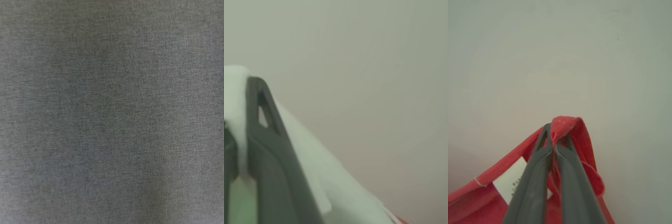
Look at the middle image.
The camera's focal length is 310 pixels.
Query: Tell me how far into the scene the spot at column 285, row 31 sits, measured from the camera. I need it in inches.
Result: 10.1 in from the camera.
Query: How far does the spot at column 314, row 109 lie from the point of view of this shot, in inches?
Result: Approximately 10.8 in.
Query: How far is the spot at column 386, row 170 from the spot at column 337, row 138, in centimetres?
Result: They're about 7.7 cm apart.
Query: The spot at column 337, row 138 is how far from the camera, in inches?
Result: Estimated at 11.7 in.
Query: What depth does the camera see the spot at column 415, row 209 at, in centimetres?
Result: Looks like 39.3 cm.
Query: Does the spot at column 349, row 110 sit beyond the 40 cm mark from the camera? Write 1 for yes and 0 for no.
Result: 0
